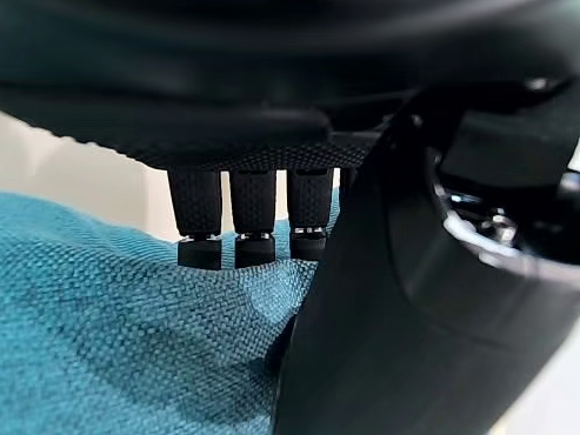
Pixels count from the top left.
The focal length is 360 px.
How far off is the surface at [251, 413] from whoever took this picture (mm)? Around 98 mm
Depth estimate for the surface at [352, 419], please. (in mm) Around 80 mm
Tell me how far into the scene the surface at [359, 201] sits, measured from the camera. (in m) Around 0.066 m
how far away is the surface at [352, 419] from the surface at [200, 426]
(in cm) Around 4.3 cm
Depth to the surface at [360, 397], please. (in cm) Around 7.7 cm
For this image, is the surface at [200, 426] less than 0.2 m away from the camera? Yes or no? Yes
